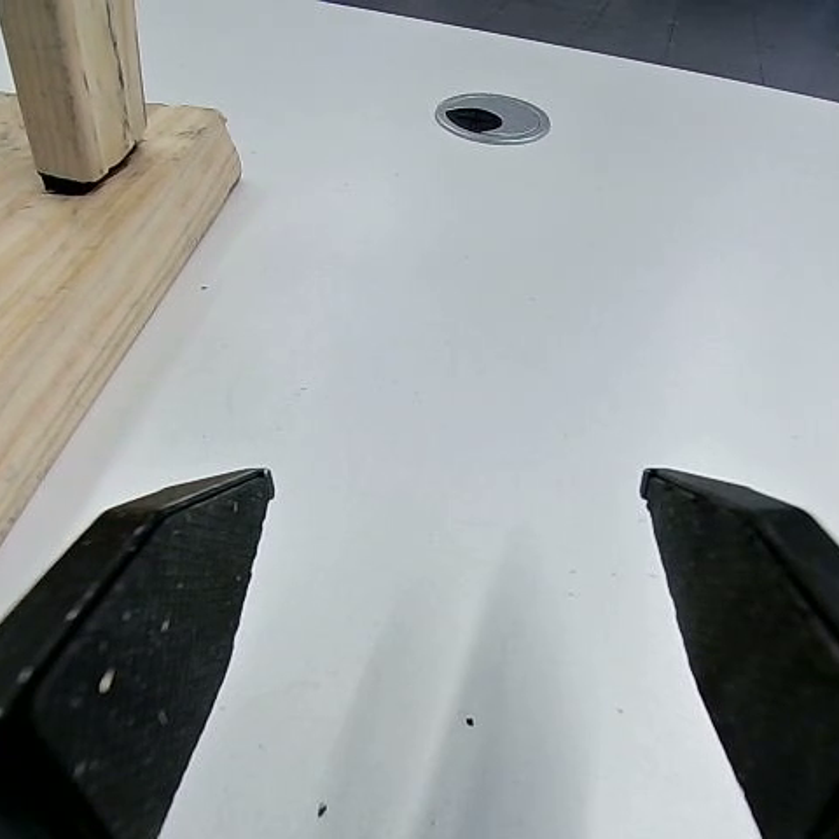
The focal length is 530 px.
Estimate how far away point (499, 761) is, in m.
0.102
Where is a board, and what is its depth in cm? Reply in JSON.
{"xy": [35, 287], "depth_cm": 13.4}
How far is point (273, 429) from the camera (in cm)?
14.8
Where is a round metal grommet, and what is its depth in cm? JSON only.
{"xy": [481, 117], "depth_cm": 27.4}
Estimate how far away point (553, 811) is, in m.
0.098
